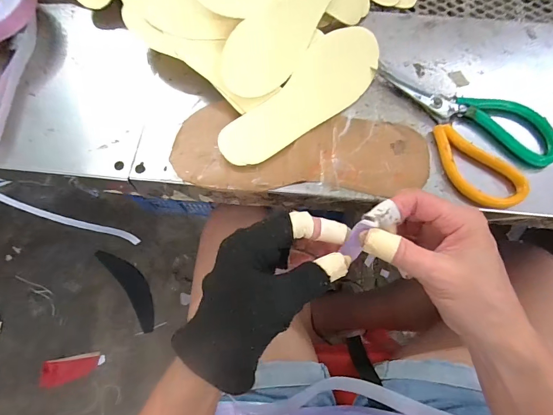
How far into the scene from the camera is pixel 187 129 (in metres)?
0.367

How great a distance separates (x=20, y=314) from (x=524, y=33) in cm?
130.5

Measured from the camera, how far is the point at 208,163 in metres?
0.350

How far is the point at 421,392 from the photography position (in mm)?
397

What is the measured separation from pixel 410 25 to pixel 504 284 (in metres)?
0.315

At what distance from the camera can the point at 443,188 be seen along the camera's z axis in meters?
0.331

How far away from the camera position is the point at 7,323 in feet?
3.302

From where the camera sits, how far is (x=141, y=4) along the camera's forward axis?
0.374 m

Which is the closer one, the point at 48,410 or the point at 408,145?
the point at 408,145

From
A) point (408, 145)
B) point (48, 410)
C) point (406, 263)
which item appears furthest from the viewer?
point (48, 410)

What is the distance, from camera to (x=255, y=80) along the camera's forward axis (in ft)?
1.150

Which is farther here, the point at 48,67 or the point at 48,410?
the point at 48,410

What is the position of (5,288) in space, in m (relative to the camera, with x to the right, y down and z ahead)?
(-0.831, 0.251, 1.068)

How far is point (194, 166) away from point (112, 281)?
85.3cm

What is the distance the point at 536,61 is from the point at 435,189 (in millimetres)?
199

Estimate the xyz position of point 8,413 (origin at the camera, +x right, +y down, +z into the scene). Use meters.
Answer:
(-0.718, 0.551, 0.920)

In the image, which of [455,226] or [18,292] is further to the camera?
[18,292]

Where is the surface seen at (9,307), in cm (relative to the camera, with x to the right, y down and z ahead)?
(-78.5, 29.6, 102.2)

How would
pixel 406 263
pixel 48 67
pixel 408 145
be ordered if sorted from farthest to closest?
pixel 48 67 > pixel 408 145 > pixel 406 263

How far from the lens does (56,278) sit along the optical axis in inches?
40.51

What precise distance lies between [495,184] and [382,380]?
0.891 feet

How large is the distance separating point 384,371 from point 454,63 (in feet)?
1.232

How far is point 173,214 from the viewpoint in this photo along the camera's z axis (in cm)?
107.3
